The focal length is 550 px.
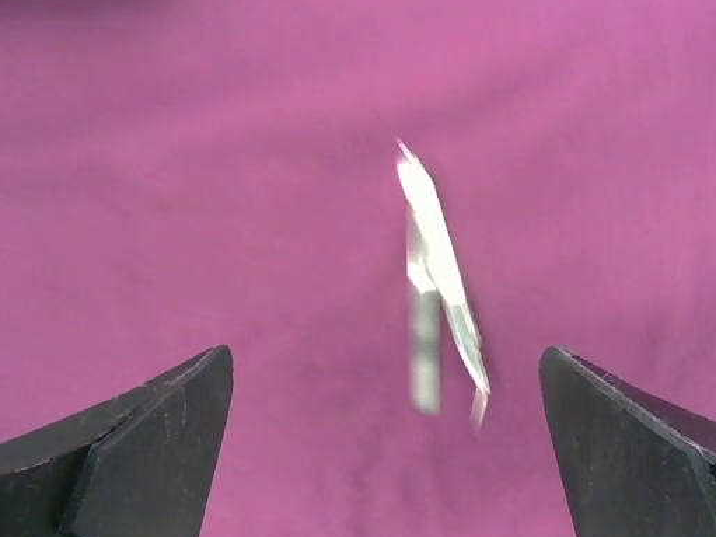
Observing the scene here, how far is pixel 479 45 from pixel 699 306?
0.479 ft

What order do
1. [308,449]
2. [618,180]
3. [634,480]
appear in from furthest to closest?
[308,449] → [618,180] → [634,480]

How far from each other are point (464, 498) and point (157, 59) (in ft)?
0.838

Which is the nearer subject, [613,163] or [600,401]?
[600,401]

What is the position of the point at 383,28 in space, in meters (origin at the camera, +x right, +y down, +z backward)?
(0.011, -0.105, -0.247)

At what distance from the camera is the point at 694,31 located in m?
0.218

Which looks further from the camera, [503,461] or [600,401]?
[503,461]

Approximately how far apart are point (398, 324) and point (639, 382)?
11.0 centimetres

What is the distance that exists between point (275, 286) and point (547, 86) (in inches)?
5.97

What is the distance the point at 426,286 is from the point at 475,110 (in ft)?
0.264

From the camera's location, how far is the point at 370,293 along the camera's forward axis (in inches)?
10.12

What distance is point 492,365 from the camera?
0.810 ft

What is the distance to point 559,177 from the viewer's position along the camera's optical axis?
0.234 m

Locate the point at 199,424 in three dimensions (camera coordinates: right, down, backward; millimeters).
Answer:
(-36, 35, -125)

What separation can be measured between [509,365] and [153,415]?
17.9 centimetres

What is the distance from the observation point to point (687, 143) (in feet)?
0.725

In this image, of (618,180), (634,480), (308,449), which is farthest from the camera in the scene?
(308,449)

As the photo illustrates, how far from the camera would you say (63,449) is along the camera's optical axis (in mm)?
81

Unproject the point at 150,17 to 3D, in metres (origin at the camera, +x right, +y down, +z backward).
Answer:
(-0.098, -0.119, -0.272)

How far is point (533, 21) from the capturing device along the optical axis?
0.762 feet

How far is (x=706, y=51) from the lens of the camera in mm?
217

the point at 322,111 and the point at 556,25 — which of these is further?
the point at 322,111

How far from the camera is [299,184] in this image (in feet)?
0.856
